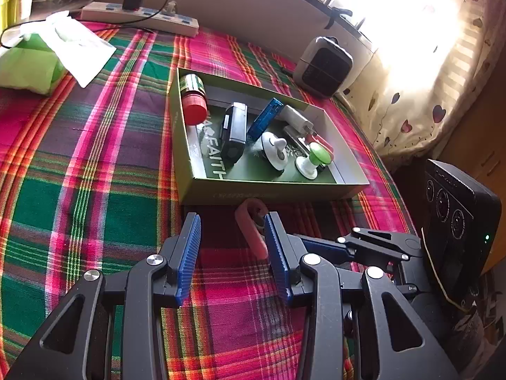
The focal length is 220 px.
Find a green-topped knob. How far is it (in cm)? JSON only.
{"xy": [314, 159], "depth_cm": 23.4}
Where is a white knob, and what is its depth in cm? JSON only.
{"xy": [275, 149], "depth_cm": 21.6}
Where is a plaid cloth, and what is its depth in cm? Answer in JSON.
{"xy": [67, 149], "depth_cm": 14.1}
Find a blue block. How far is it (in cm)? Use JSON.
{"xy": [265, 119], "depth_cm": 24.1}
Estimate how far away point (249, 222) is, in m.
0.160
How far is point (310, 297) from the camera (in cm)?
6.5
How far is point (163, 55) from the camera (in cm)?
28.7
